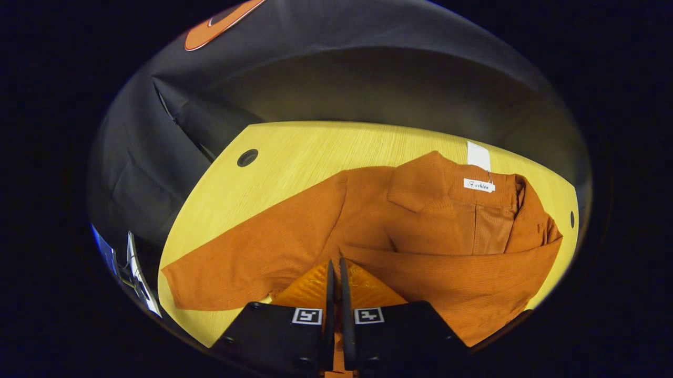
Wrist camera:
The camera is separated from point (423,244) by 15.9 centimetres.
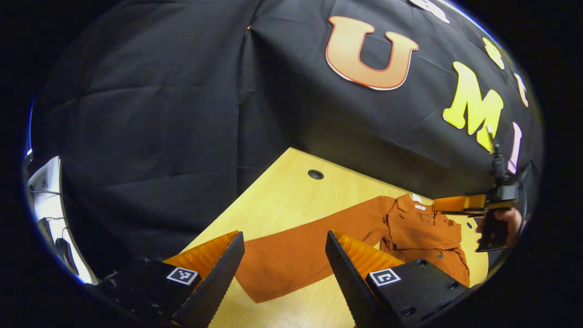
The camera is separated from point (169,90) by 38.4 centimetres.
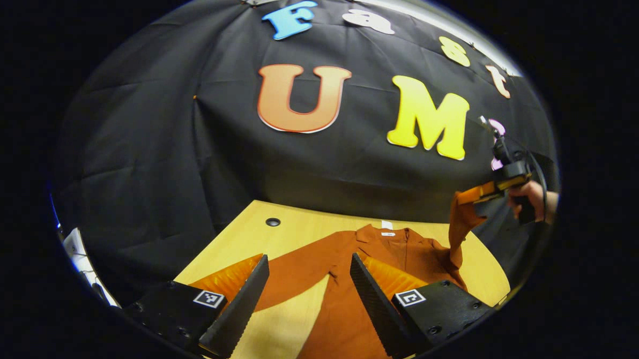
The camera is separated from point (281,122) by 54.4 centimetres.
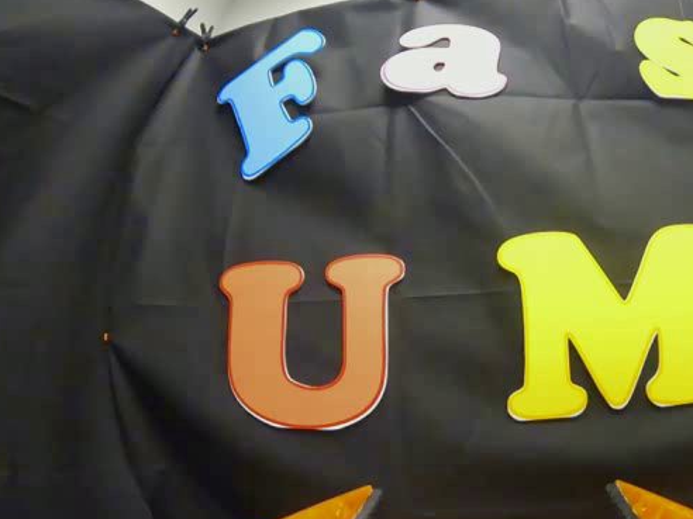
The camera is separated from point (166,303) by 79.7 centimetres.
